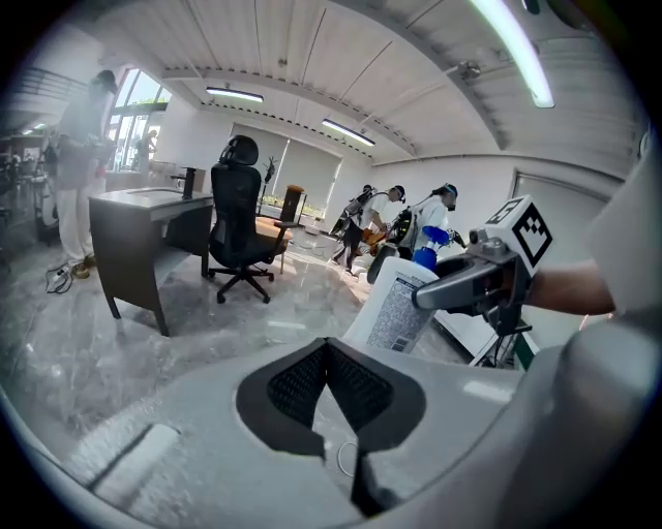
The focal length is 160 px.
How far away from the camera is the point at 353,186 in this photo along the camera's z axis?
4690 millimetres

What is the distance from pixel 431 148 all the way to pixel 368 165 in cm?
236.9

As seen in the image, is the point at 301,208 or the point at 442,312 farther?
the point at 301,208

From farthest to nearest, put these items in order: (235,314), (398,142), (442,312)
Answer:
(398,142), (442,312), (235,314)

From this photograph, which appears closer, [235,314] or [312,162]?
[235,314]

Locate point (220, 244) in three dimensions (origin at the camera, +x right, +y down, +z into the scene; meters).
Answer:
(-0.752, -0.127, 0.977)

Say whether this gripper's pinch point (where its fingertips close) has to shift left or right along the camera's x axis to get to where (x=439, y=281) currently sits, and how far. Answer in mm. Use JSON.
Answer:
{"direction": "right", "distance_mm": 113}

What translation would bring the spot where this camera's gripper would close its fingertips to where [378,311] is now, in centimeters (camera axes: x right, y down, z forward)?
(5.4, 0.7, 7.2)

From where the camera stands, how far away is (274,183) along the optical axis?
14.074ft

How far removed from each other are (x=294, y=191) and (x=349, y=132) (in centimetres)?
211.9

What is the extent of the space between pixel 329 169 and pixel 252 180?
14.656ft

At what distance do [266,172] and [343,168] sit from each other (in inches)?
93.02

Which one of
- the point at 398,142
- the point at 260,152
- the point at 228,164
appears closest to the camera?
the point at 228,164

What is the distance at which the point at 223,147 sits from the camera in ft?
10.88

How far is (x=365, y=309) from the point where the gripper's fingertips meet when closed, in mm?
97

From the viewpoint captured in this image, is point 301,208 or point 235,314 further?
point 301,208

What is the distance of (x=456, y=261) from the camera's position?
0.18 m

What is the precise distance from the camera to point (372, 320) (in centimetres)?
18.4

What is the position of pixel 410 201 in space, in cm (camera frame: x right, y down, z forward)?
(180.2, -131.8, 304.3)

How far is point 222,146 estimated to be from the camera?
329.6 cm

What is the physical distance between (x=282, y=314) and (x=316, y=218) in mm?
3957

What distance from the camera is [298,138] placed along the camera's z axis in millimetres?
3843

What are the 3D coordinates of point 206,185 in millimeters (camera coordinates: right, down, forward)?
(-3470, -2214, 3551)

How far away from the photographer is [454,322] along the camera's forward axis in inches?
60.72

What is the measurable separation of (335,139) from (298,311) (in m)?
4.89

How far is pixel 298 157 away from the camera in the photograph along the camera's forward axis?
4149 millimetres

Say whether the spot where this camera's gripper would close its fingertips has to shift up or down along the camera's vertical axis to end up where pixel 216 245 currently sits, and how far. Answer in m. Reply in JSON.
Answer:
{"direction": "up", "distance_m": 0.176}
